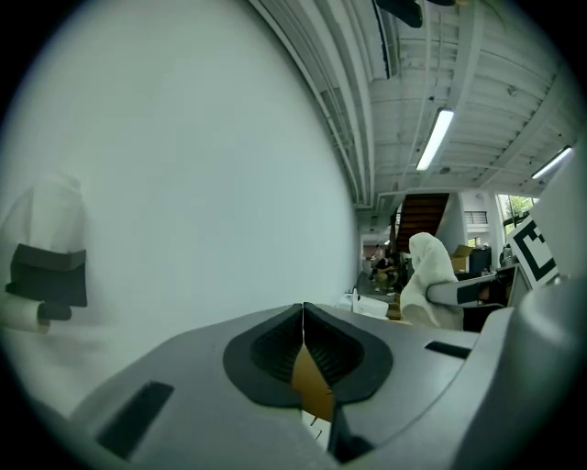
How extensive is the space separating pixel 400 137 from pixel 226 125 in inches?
93.97

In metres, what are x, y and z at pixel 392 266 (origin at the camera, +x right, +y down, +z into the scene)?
(2.374, 0.778, 3.028)

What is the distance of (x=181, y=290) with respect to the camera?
0.24 metres

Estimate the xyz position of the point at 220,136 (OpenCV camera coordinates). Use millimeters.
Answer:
(-220, -287, 322)

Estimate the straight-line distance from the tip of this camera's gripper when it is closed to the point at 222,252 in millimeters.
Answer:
318

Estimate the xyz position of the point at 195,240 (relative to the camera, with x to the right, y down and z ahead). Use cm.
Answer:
(-23.7, 1.3, 28.5)

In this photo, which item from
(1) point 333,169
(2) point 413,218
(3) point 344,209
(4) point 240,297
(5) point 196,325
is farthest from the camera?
(2) point 413,218

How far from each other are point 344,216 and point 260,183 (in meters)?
1.78

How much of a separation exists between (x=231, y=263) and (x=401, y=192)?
3720 mm

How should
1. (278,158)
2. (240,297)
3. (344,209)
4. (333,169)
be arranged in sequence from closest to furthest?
(240,297) < (278,158) < (333,169) < (344,209)

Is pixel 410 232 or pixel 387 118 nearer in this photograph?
pixel 387 118

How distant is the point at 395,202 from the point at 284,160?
3864 millimetres

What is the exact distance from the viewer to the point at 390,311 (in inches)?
84.79

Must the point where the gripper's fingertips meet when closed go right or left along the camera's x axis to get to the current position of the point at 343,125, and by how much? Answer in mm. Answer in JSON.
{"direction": "right", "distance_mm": 524}

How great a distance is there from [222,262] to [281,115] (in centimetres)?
74.9

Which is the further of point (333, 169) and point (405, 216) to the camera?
point (405, 216)

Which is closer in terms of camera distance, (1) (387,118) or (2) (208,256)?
(2) (208,256)

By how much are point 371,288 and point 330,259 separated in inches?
113.54

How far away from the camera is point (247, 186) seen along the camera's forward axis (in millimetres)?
426

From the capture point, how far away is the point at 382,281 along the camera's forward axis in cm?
310.2

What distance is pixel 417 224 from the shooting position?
3.22 meters

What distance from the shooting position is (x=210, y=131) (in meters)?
0.29

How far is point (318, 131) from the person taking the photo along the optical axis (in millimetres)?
1128

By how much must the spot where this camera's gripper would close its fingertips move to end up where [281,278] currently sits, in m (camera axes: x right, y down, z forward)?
(-0.076, 0.136, 0.482)

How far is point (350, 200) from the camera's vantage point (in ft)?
9.34

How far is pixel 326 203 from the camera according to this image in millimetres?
1204

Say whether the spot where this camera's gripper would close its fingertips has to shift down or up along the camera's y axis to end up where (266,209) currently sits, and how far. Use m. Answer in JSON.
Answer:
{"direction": "up", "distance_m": 0.151}
